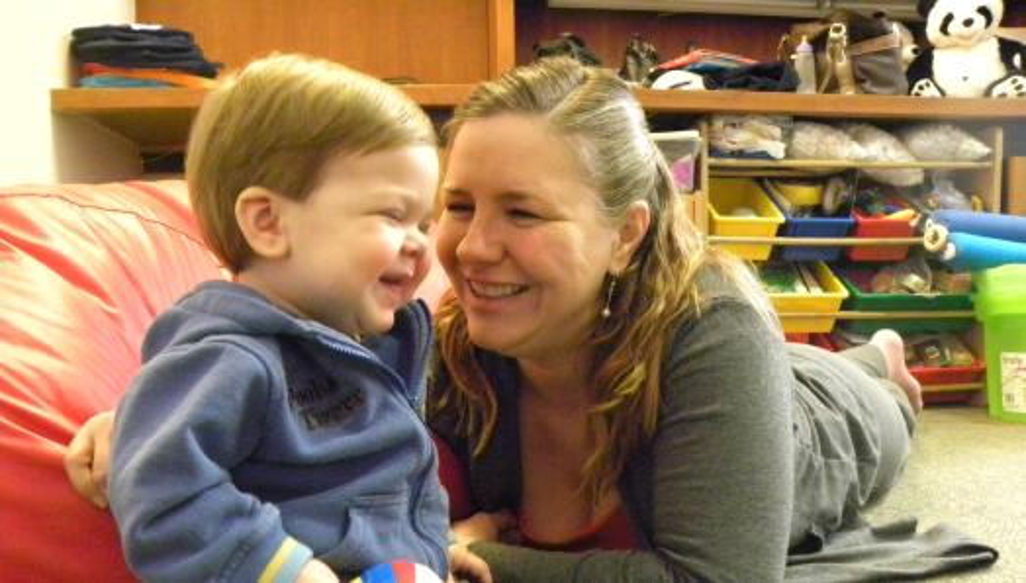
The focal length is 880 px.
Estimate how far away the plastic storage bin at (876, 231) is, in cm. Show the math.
Endpoints: (851, 235), (915, 235)
True size ~ 17.2 cm
Apparent size = 915 - 851 = 64 px
Depth = focal length * true size / apparent size = 880 * 17.2 / 64 = 236.5 cm
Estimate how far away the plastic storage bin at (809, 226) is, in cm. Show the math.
Endpoints: (767, 180), (839, 258)
True size ~ 28.6 cm
Apparent size = sqrt((839 - 767)**2 + (258 - 180)**2) = 106 px
Depth = focal length * true size / apparent size = 880 * 28.6 / 106 = 237.4 cm
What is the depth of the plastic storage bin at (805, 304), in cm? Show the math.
Endpoints: (768, 294), (848, 294)
True size ~ 21.2 cm
Apparent size = 848 - 768 = 80 px
Depth = focal length * true size / apparent size = 880 * 21.2 / 80 = 233.2 cm
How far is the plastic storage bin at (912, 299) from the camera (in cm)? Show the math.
Endpoints: (843, 304), (973, 304)
True size ~ 35.7 cm
Apparent size = 973 - 843 = 130 px
Depth = focal length * true size / apparent size = 880 * 35.7 / 130 = 241.7 cm
